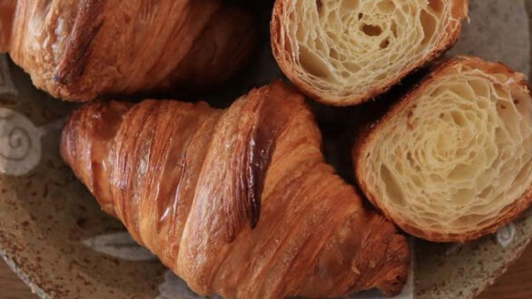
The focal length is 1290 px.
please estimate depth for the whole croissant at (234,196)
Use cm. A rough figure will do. around 44 cm
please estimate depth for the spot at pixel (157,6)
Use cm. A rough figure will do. around 47 cm
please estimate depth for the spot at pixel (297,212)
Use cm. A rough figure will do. around 45 cm
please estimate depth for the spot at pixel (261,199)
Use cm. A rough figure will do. around 45 cm
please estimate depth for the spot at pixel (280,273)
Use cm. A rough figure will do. around 45 cm
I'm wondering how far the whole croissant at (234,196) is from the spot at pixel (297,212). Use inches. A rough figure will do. around 1 in
